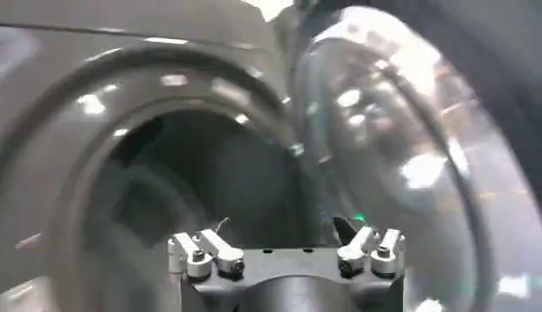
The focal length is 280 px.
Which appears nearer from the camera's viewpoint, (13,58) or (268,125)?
(13,58)

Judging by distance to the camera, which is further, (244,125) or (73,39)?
(244,125)

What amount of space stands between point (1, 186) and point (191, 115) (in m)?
0.252

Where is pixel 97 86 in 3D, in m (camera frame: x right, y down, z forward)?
(-0.222, -0.094, 0.354)

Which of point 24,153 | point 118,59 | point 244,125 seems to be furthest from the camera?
point 244,125

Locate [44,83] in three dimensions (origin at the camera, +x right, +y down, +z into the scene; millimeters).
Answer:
(-255, -85, 311)

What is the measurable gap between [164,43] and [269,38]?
0.303m

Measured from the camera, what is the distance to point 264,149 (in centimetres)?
55.6

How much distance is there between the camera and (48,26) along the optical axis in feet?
1.096

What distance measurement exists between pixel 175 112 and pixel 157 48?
9.8cm

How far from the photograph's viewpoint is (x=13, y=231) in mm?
268

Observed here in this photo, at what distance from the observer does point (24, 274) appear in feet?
0.877

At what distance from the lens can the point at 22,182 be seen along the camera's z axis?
280mm

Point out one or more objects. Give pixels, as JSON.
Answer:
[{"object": "drum", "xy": [170, 187]}]

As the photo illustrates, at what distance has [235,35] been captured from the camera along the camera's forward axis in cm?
58.1

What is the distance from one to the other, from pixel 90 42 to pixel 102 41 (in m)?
0.017

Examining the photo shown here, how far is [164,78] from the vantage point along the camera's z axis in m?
0.431

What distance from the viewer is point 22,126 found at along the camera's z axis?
28.8 centimetres
